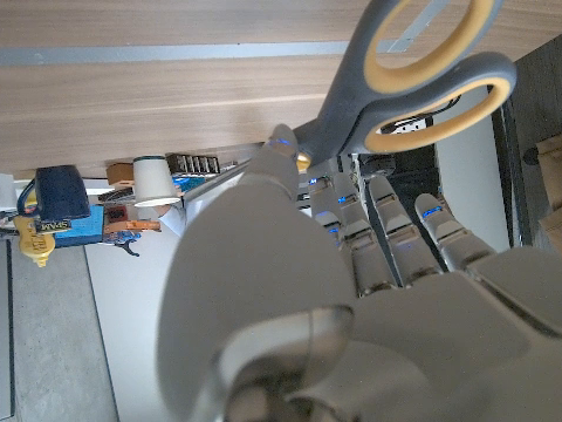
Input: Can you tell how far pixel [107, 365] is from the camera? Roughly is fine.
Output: ~202 cm
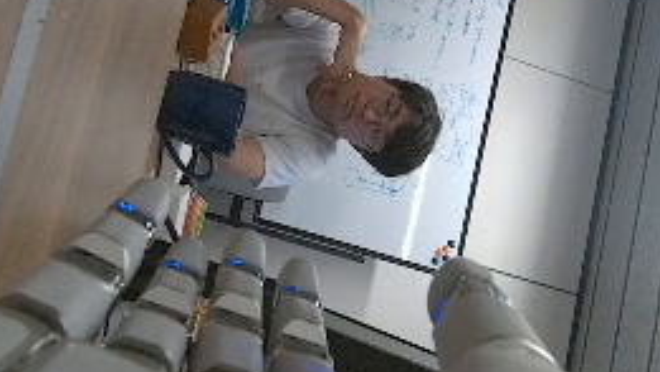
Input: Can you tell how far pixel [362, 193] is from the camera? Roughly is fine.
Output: ~204 cm
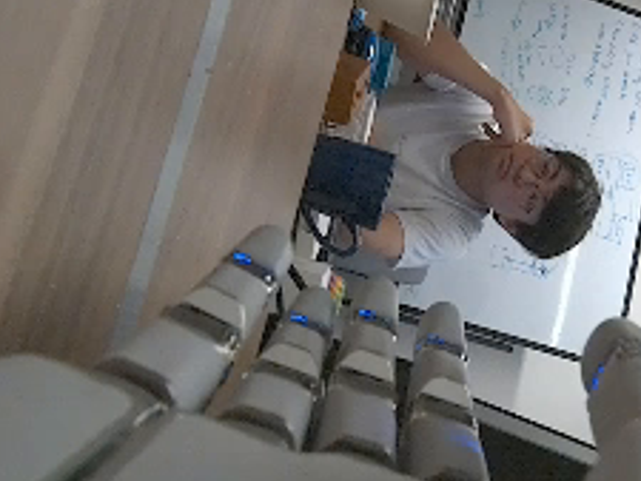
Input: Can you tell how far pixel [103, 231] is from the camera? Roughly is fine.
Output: ~22 cm
